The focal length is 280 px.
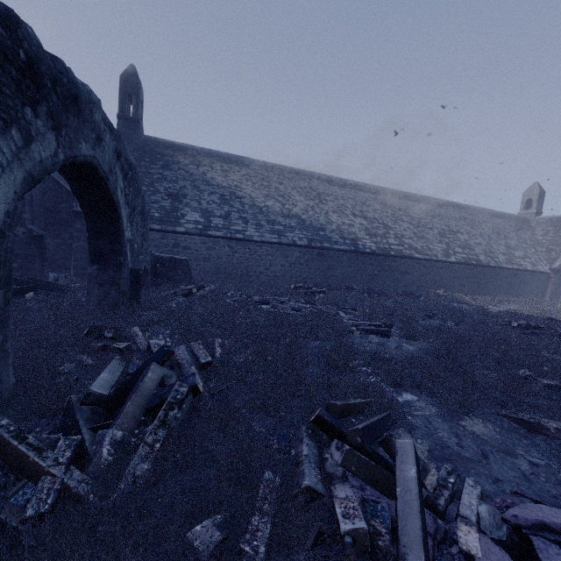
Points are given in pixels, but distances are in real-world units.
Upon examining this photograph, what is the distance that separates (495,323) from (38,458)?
13.6 metres

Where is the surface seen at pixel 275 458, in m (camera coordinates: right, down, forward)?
(-0.05, 1.74, 2.74)

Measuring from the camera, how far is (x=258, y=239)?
15.7 m

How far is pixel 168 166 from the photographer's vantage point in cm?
1739

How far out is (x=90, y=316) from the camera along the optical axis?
268 inches

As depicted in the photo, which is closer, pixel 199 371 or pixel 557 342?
pixel 199 371

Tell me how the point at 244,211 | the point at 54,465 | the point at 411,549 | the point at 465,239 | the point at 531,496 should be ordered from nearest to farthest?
1. the point at 411,549
2. the point at 54,465
3. the point at 531,496
4. the point at 244,211
5. the point at 465,239

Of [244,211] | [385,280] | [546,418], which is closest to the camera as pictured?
[546,418]

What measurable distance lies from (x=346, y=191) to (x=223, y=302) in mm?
17601

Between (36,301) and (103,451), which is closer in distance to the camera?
(103,451)

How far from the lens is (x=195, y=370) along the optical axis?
434 centimetres

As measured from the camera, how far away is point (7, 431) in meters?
2.49

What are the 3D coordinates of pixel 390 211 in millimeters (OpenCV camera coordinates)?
(9167, -5734, 23375)

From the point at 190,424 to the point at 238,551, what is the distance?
1.47 m

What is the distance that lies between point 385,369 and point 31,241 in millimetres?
11355

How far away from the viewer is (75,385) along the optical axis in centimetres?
372

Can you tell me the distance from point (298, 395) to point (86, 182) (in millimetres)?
5931

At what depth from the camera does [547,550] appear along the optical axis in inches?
88.4

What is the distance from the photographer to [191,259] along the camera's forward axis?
48.6 ft

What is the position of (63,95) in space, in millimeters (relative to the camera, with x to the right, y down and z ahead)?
(-3029, -2576, 3916)

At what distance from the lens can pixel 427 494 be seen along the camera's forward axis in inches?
112

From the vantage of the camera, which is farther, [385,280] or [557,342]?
[385,280]

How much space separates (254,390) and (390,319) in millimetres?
7920
